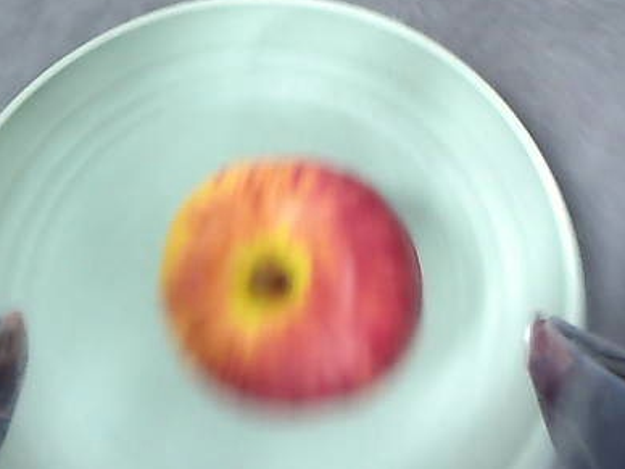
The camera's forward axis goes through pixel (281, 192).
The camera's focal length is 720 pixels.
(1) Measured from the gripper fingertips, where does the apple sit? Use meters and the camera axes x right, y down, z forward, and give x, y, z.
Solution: (0.003, -0.004, 0.036)
